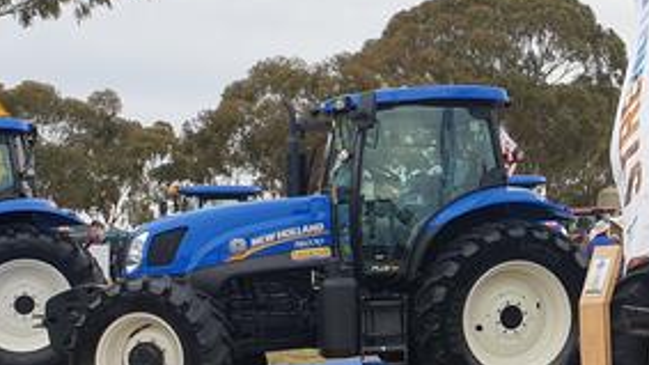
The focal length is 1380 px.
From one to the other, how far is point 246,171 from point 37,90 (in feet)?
43.4

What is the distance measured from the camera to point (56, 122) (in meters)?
50.8

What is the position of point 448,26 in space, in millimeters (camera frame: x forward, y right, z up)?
(38200, 3446, 4344)

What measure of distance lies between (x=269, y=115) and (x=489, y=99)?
30.3 m

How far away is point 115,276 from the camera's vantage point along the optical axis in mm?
10454

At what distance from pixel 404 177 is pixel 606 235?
2.13m

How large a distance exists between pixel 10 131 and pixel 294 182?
4397 millimetres

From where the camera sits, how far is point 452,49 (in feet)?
124

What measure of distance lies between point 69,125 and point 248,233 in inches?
1664

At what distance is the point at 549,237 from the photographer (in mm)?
9800

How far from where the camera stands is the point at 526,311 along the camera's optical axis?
9.84 meters

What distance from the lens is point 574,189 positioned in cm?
3788

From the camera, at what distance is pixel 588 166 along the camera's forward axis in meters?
37.8

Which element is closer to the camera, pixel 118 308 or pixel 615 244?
pixel 615 244

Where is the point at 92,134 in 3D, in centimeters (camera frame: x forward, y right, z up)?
(5086, -834, 175)

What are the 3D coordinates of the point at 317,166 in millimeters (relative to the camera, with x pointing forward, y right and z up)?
(10875, -51, 126)

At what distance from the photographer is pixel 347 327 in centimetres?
950

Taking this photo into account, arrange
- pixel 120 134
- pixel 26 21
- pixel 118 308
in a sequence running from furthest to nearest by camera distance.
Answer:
pixel 120 134, pixel 26 21, pixel 118 308

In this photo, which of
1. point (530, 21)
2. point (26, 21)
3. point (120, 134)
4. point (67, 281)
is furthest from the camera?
point (120, 134)

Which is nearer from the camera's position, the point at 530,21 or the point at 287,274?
the point at 287,274

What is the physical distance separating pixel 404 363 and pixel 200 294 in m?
1.72

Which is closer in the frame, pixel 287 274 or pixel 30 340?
pixel 287 274

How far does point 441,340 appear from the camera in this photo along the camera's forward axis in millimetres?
9527
